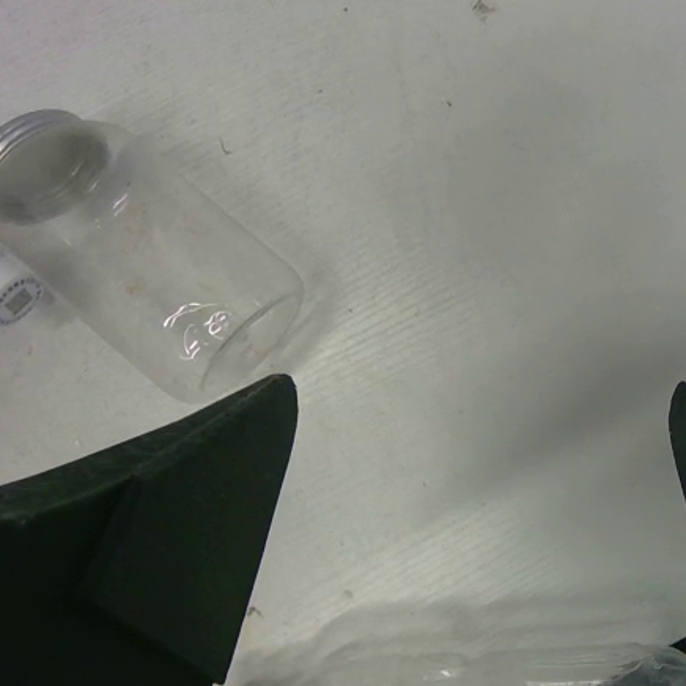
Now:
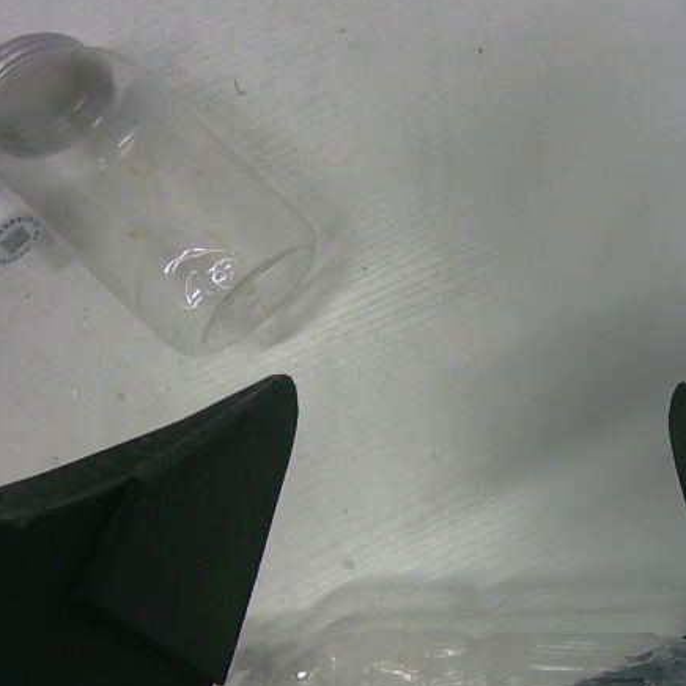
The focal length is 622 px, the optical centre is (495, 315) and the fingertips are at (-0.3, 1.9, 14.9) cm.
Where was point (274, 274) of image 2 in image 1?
[265, 322]
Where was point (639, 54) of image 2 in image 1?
[596, 98]
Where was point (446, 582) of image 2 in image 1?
[440, 606]
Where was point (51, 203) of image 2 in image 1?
[51, 264]
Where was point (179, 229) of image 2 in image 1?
[173, 283]
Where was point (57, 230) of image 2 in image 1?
[57, 289]
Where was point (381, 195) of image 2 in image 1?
[363, 242]
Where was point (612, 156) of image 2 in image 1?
[578, 193]
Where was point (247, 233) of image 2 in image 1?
[238, 284]
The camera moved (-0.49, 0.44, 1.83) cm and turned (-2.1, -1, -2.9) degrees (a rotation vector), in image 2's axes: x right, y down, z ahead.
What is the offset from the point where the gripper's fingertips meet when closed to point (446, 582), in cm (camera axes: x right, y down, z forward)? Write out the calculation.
Same point in image 1: (440, 606)
Lens distortion: small
With the camera's turn undone = (440, 606) rotated by (2.1, 1, 2.9) degrees = (438, 575)
Shift in x = 438 - 446 = -8 px, too small to triangulate
Estimated depth ≈ 27.7 cm
Right of the camera = (x - centre x) * depth / focal length = (446 - 495) * 27.7 / 622 = -2.2 cm
Down from the camera = (y - centre y) * depth / focal length = (582 - 315) * 27.7 / 622 = 11.9 cm
From the fingertips = (right, down, depth) - fingertips = (-2.2, 11.9, 27.7) - (-0.3, 1.9, 14.9) = (-1.9, 10.0, 12.8) cm
Between the fingers? no
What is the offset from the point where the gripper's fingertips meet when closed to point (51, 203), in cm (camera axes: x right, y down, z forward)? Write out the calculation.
Same point in image 1: (51, 264)
Lens distortion: small
With the camera's turn undone = (51, 264) rotated by (2.1, 1, 2.9) degrees = (69, 220)
Shift in x = 69 - 51 = 18 px
Pixels from centre = 69 - 495 = -426 px
Depth = (focal length * move right - pixels from centre * move ahead) / shift = (622 * (-0.49) - (-426) * 1.83) / 18 = (-304.78 - (-779.58)) / 18 = 474.8 / 18 = 26.4 cm
Right of the camera ≈ -19.2 cm
Down from the camera ≈ -4.8 cm
From the fingertips = (right, down, depth) - fingertips = (-19.2, -4.8, 26.4) - (-0.3, 1.9, 14.9) = (-18.9, -6.7, 11.5) cm
Between the fingers? no
